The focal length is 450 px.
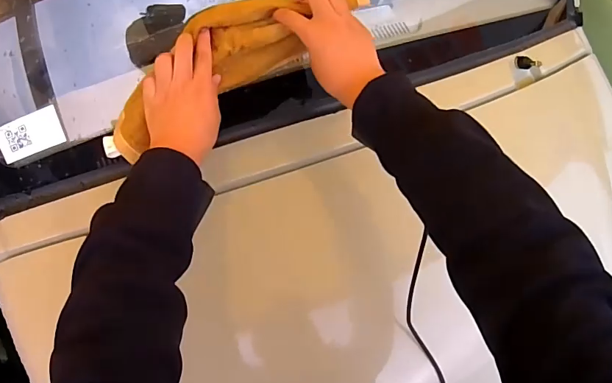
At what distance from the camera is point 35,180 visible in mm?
516

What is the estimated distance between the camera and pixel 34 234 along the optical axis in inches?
19.90

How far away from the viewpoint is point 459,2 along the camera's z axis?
0.688 metres

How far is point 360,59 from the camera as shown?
442mm

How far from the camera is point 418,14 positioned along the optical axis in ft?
2.168

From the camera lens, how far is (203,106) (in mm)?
441

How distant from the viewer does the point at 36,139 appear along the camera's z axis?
489 millimetres

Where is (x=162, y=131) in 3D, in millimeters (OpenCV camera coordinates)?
(-137, -60, 420)

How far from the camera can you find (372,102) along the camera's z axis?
15.78 inches

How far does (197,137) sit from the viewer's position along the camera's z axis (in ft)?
1.398
